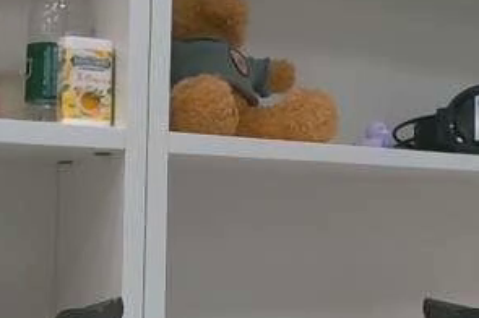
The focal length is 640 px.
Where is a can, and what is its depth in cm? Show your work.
Position in the image: (83, 59)
Edge pixels: (57, 80), (112, 80)
Apparent span = 112 − 57 = 55 px
Physical span ≈ 4.6 cm
Distance = focal length × physical span ÷ apparent span = 640 × 4.6 ÷ 55 = 53.5 cm
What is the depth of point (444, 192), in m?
1.02
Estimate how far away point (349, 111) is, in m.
0.95
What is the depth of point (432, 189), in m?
1.01
